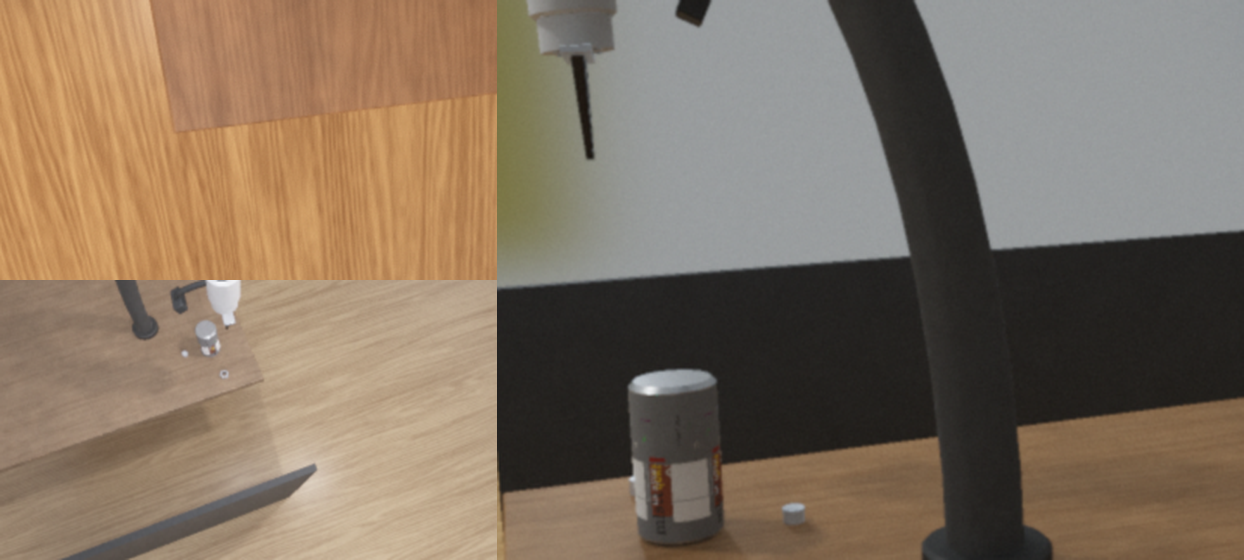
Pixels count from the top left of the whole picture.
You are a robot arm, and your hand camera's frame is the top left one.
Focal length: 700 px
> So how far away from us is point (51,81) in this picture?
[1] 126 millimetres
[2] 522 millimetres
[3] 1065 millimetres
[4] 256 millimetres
3
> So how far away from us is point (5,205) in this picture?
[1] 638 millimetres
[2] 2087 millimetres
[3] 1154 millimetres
3
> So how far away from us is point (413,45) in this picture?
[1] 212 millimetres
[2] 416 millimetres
2
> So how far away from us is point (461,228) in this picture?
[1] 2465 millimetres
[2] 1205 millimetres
2
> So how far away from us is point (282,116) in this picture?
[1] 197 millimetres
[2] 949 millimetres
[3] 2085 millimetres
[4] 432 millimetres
4
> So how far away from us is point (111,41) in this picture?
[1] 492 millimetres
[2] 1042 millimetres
2
